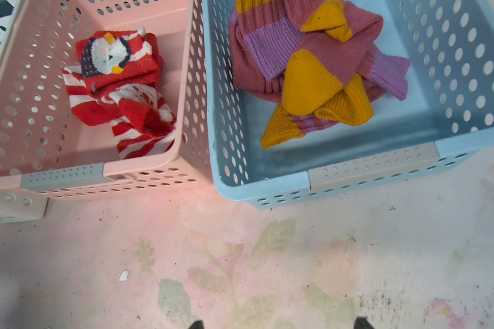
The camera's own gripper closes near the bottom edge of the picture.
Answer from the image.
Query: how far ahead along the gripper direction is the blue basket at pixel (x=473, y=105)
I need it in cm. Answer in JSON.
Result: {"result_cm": 13.3}
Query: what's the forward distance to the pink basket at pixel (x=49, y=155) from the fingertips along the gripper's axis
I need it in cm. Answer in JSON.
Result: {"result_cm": 19.6}
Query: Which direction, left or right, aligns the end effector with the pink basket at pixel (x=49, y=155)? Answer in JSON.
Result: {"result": "left"}
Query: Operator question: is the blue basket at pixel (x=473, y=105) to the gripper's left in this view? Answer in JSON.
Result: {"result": false}
